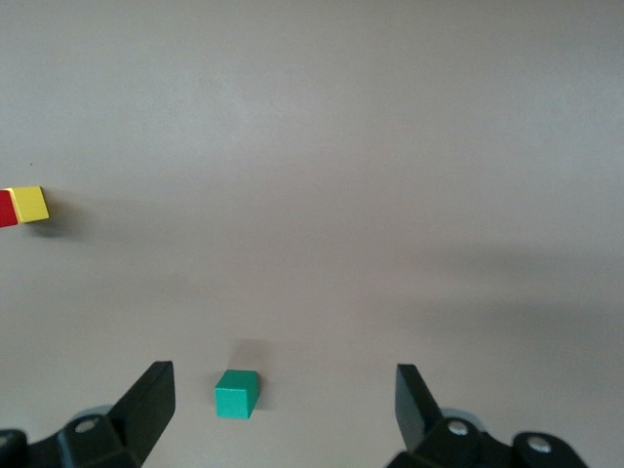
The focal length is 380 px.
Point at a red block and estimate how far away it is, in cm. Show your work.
Position in the image: (7, 209)
Edges: (8, 191), (8, 226)
Size in pixels = 226 - 191 = 35 px
Physical size ~ 4.9 cm
Distance = focal length * physical size / size in pixels = 380 * 4.9 / 35 = 53.2 cm
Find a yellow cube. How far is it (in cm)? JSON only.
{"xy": [29, 205], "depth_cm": 54.3}
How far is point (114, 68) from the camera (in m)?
0.518
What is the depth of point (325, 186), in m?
0.511
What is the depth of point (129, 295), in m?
0.583
